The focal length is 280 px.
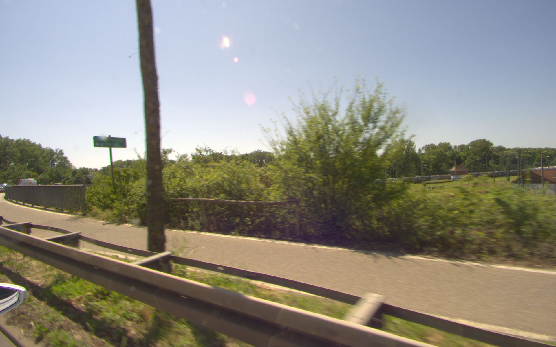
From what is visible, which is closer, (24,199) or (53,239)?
(53,239)

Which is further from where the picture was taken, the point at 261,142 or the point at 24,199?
the point at 24,199

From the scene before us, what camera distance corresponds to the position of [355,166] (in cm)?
507

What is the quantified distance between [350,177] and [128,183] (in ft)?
24.4

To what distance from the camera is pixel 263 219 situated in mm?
5939

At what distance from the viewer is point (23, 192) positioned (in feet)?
52.9

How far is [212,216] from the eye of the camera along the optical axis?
716 centimetres

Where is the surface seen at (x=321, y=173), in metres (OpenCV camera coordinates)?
(0.92, -0.10, 6.03)

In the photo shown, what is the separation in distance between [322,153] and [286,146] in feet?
3.78

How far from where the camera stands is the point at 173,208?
761cm

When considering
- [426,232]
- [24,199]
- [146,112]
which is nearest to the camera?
[146,112]

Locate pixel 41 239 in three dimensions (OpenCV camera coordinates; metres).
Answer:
(-5.16, 1.28, 6.20)

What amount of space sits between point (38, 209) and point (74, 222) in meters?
5.69

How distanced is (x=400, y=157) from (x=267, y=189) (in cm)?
292

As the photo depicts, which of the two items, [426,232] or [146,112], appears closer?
[146,112]

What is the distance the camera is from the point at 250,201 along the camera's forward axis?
6.76 metres

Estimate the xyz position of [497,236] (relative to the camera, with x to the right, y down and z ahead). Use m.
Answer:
(3.24, 0.82, 4.20)

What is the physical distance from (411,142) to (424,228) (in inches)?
70.0

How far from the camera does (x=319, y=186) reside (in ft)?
17.9

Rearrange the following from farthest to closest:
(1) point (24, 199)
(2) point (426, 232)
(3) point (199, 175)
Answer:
(1) point (24, 199) > (3) point (199, 175) > (2) point (426, 232)

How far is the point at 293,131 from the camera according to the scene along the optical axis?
6376mm

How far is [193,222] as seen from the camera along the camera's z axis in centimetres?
664

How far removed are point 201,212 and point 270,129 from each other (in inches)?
103
